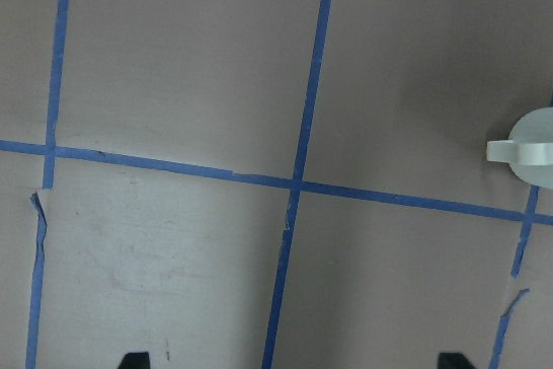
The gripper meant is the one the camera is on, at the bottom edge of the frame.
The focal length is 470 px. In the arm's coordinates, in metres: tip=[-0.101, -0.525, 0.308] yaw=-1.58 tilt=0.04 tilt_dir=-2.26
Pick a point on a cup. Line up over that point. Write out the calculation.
Cup: pixel (538, 150)
Where the gripper would land: (256, 212)
Error right in the image ≈ 0.229 m
Error up in the image ≈ 0.062 m
Image right, in the arm's axes = (cos(yaw), sin(yaw)) = (cos(-1.58), sin(-1.58)) = (-0.009, -1.000)
Image up, in the arm's axes = (-sin(yaw), cos(yaw)) = (1.000, -0.009)
Move = error right × image right + error up × image up = 0.229 × (-0.009, -1.000) + 0.062 × (1.000, -0.009) = (0.060, -0.230) m
Target = tip + move = (-0.101, -0.525) + (0.060, -0.230) = (-0.041, -0.755) m
Length of the move = √(0.060² + (-0.230)²) = 0.238 m
Lined up before moving (within 0.02 m)? 0.238 ≥ 0.02, so no
